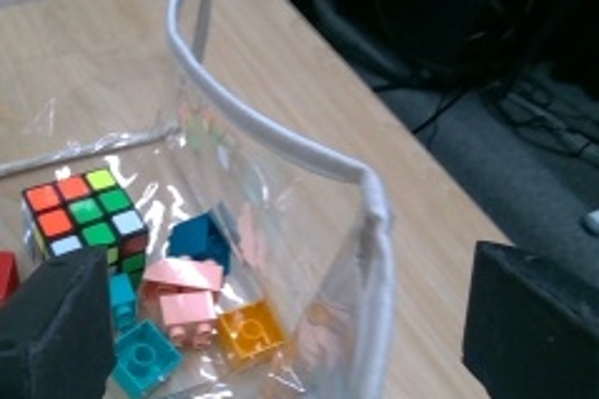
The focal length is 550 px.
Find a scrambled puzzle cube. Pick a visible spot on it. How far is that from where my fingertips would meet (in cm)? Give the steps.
Where the fingertips would meet: pixel (285, 280), depth ~ 11.2 cm
Scrambled puzzle cube: pixel (81, 209), depth ~ 30.8 cm
Forward = object depth - fingertip depth = 30.8 - 11.2 = 19.6 cm
Right of the fingertips ~ -10.0 cm
Down from the fingertips ~ -2.6 cm
Straight-line distance = sqrt(forward**2 + right**2 + down**2) = sqrt(19.6**2 + (-10.0)**2 + (-2.6)**2) = 22.2 cm
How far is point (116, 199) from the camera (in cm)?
31.8
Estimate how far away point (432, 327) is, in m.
0.390
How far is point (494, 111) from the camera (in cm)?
179.7
